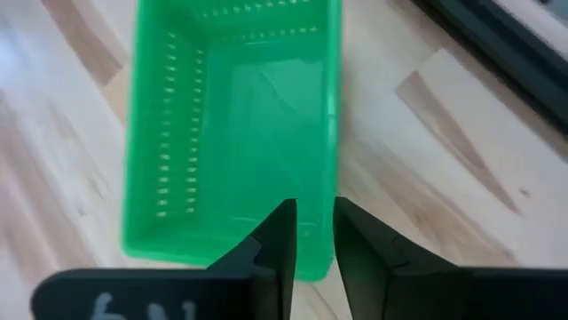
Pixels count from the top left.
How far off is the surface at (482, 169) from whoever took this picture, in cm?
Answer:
18.2 cm
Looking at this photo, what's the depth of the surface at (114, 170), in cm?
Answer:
25.9 cm
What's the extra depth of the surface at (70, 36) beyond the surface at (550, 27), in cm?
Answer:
12.0 cm
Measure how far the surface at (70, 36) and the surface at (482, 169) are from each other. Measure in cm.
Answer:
38.6 cm
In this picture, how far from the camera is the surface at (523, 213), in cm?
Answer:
17.3 cm
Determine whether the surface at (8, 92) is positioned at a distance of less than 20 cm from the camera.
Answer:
no
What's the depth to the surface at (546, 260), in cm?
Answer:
16.8 cm
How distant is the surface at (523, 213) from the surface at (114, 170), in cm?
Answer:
31.2 cm
